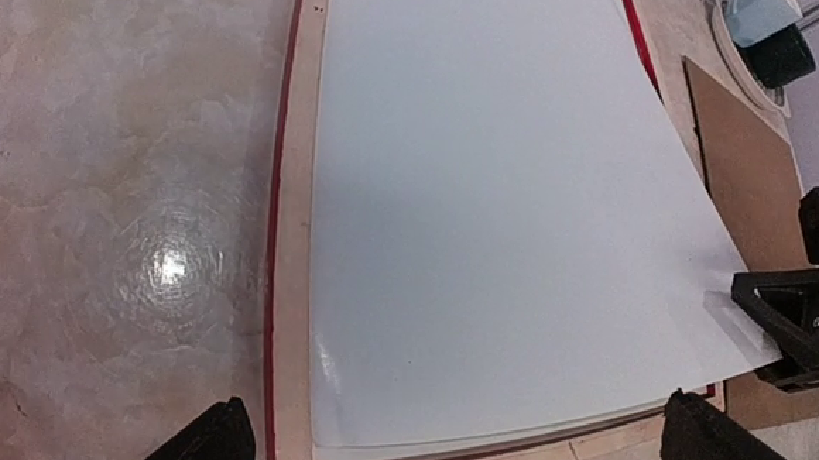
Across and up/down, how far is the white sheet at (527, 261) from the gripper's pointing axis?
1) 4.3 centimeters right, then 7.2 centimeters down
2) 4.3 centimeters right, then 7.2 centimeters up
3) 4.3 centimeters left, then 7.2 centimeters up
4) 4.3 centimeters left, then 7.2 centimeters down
1) 4.3 centimeters right, then 7.2 centimeters down
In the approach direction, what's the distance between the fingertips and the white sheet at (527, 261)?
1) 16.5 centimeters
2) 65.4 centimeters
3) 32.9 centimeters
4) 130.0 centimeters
1) 16.5 centimeters
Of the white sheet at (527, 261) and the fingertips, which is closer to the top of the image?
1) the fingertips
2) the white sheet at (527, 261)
2) the white sheet at (527, 261)
